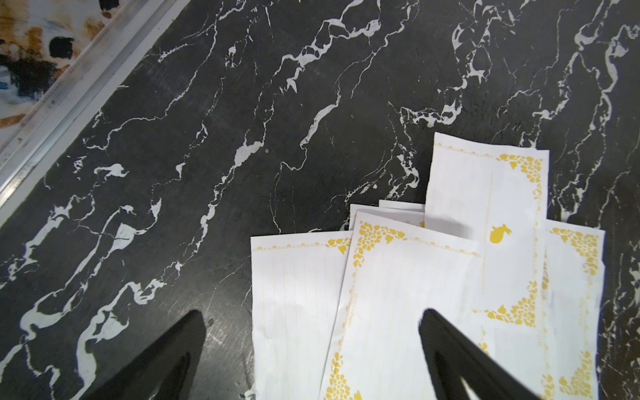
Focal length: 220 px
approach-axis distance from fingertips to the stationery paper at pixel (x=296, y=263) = 76mm
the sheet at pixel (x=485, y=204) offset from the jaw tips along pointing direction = 107mm
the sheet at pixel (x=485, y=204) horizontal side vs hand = right
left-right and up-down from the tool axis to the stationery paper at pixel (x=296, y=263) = left: 13mm, then down: 39mm
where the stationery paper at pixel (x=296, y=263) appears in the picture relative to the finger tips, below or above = above
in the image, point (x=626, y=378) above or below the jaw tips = below
